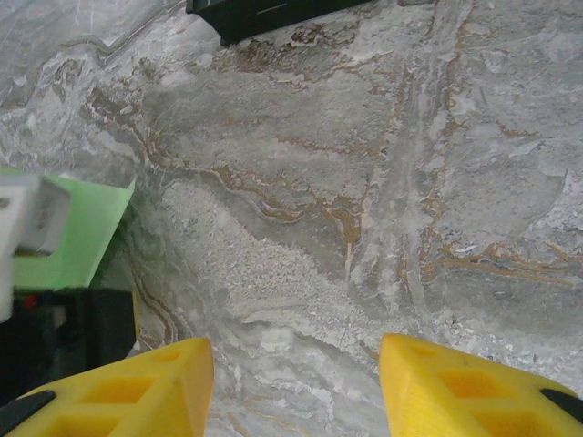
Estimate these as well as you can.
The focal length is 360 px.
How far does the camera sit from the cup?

I can't find the cup in this picture.

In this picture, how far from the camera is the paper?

about 30.3 centimeters

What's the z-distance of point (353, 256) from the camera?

about 21.2 centimeters

